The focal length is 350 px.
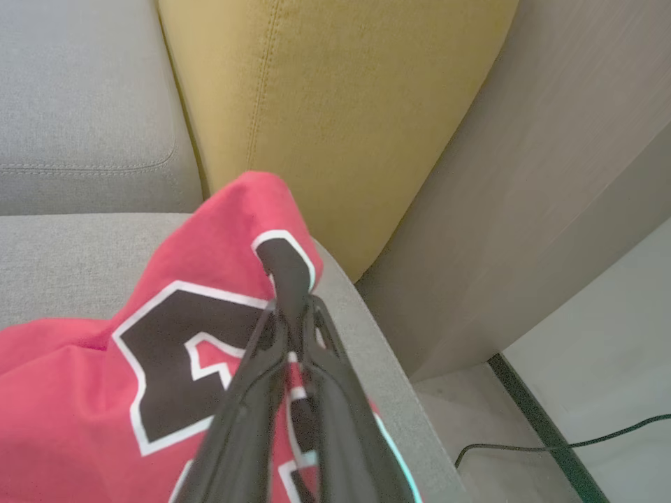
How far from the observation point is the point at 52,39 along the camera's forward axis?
48.3 centimetres

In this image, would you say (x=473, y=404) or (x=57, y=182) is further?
(x=473, y=404)

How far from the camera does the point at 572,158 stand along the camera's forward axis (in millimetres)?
410

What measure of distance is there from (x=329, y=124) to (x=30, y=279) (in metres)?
0.32

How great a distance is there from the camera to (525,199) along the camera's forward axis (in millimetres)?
457

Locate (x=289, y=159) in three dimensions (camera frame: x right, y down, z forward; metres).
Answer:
(-0.055, -0.109, 0.417)

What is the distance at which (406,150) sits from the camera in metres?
0.47

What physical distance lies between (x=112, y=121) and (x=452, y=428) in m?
0.75

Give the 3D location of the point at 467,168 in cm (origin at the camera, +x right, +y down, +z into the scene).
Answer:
(18.4, -11.6, 52.0)

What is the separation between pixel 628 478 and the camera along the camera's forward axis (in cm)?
59.4

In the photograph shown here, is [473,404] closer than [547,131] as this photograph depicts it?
No

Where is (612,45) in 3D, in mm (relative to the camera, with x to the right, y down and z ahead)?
(266, -199, 367)

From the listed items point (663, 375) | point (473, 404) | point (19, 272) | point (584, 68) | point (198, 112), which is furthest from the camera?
point (473, 404)

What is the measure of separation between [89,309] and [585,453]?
0.84 metres

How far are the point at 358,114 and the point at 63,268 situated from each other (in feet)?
1.08

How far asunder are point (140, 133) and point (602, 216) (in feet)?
1.84

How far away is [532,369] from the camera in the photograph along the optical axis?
0.73 meters

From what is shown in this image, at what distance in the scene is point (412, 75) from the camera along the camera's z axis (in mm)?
398

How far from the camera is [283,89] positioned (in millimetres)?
366

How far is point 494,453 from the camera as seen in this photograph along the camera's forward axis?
0.65m

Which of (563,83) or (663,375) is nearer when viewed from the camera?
(563,83)

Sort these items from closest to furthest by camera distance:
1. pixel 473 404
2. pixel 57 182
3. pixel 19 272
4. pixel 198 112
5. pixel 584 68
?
pixel 19 272, pixel 57 182, pixel 584 68, pixel 198 112, pixel 473 404

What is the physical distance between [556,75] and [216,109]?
39.5 cm
